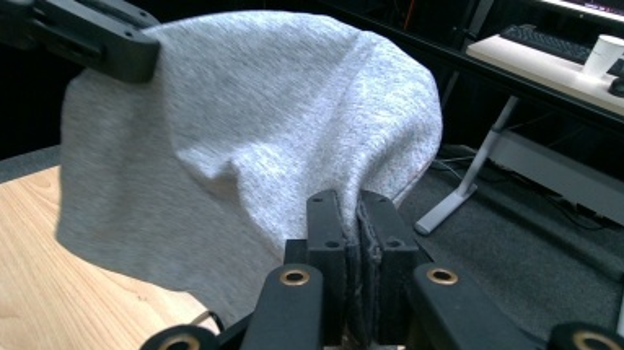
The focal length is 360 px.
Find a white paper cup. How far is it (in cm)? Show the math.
Location: (611, 54)
Opposite edges: (592, 51), (615, 63)
Size in pixels = sqrt((615 - 592)^2 + (63 - 51)^2) = 26 px
Real size: about 6.6 cm
Depth = focal length * real size / size in pixels = 360 * 6.6 / 26 = 91.4 cm
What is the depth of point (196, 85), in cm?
16.1
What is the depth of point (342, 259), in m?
0.079
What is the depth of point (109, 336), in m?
0.356
